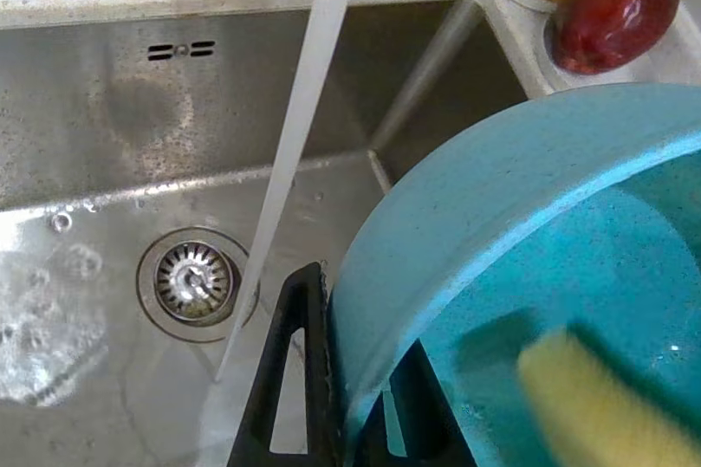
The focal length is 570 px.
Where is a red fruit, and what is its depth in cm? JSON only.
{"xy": [612, 24], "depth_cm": 36.9}
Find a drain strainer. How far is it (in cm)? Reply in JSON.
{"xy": [192, 280], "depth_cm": 53.1}
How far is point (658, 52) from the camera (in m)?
0.402
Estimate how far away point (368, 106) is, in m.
0.528
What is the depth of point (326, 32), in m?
0.200
